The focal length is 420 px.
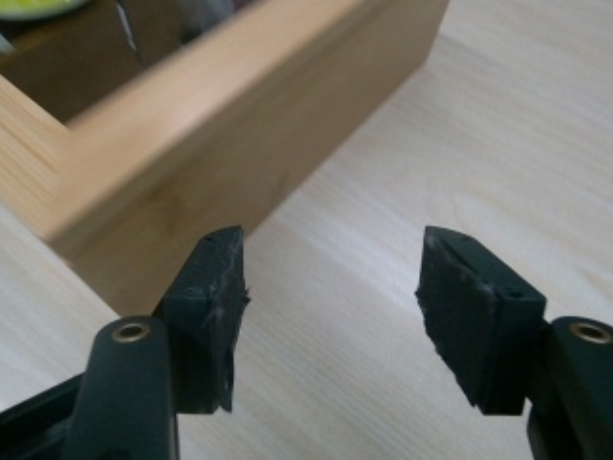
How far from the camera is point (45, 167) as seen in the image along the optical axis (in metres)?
0.100

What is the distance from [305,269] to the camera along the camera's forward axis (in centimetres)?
18.8

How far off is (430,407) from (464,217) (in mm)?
93

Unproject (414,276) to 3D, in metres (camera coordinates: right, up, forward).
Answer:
(0.049, -0.021, 0.190)

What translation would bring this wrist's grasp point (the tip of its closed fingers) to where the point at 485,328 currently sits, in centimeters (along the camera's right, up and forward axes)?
(2.5, -1.1, -4.0)

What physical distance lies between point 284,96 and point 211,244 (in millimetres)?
73

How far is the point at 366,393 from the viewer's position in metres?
0.164

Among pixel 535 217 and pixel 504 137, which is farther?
pixel 504 137

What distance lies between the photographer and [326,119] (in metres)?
0.187

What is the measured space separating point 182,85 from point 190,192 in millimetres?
32

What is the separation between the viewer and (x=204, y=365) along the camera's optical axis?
71 mm

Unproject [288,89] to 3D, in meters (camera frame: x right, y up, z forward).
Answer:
(-0.006, 0.048, 0.143)

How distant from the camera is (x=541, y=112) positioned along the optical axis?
251 mm

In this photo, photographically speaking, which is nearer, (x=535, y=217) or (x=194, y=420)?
(x=194, y=420)

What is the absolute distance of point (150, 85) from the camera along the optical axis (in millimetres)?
117

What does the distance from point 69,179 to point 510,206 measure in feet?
0.651

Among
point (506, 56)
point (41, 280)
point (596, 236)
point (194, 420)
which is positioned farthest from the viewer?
point (506, 56)

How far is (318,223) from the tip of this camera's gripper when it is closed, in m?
0.088

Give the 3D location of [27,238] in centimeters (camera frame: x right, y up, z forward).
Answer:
(-12.7, -0.4, 18.5)

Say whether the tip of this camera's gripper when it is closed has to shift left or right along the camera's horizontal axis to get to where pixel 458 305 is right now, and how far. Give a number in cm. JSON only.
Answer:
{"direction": "right", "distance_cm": 2.4}

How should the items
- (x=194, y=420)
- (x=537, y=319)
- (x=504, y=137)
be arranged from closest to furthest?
(x=537, y=319) < (x=194, y=420) < (x=504, y=137)

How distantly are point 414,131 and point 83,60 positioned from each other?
0.166 meters

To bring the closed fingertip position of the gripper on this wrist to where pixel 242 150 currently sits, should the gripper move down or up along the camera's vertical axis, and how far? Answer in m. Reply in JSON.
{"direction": "up", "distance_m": 0.034}

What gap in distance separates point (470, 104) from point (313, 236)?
0.436 ft

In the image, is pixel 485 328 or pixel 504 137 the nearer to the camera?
pixel 485 328

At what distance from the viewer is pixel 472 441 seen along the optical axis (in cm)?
15.7

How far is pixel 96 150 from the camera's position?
4.10 inches
